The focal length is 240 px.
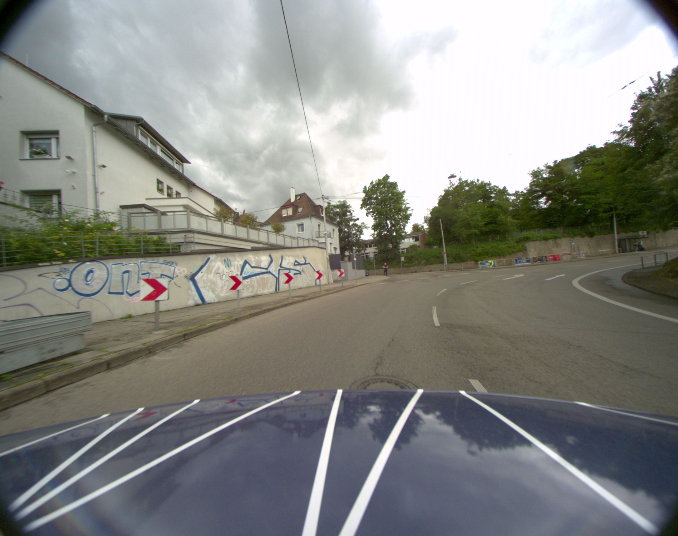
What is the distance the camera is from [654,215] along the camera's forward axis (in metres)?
14.4

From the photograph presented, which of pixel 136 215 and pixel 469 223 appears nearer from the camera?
pixel 136 215

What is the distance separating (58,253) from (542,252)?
4825 cm

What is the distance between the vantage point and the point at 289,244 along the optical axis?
19045 mm

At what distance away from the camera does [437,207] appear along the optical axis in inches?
1728

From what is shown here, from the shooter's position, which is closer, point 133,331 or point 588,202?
point 133,331

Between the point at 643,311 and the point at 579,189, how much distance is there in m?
44.5

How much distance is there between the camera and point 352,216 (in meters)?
54.7

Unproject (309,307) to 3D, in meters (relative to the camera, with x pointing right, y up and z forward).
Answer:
(-1.26, -1.53, 9.87)

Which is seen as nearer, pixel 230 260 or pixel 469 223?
pixel 230 260

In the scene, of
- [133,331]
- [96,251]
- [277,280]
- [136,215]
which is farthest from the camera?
[277,280]

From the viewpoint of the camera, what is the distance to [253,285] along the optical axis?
44.7ft

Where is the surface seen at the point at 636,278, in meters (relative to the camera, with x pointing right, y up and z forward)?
(15.75, -0.40, 12.66)

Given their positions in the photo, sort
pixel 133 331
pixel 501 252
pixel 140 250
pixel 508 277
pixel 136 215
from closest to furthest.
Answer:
pixel 133 331, pixel 140 250, pixel 136 215, pixel 508 277, pixel 501 252

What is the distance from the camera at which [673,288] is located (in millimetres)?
9585

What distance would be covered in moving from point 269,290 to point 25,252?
948 cm

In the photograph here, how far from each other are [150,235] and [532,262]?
39.3 meters

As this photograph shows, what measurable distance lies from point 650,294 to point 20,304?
2048 centimetres

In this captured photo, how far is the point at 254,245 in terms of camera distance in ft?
49.4

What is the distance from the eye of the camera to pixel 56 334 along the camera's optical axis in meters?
3.61

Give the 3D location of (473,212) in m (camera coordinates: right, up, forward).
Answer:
(22.75, 9.89, 40.60)

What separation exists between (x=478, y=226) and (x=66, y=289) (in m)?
43.0

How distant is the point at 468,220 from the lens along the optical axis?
134 feet
